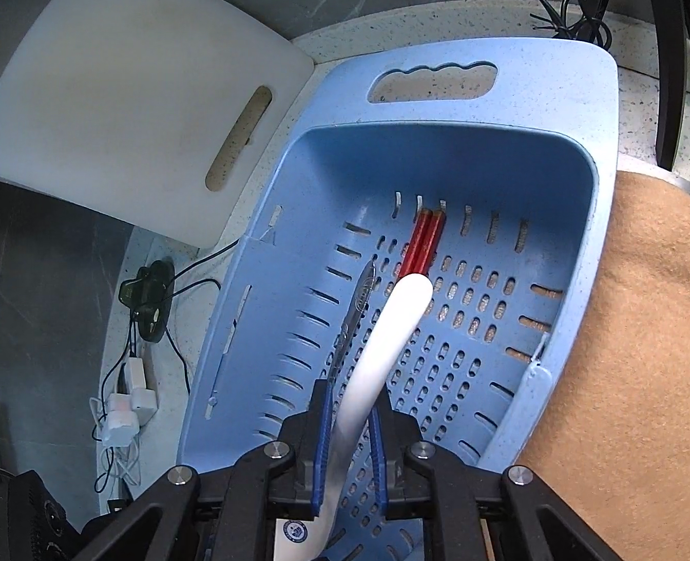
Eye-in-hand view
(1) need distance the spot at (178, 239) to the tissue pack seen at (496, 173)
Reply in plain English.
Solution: I can't see the tissue pack here.
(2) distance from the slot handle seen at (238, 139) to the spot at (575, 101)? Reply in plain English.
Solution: roughly 13.3 inches
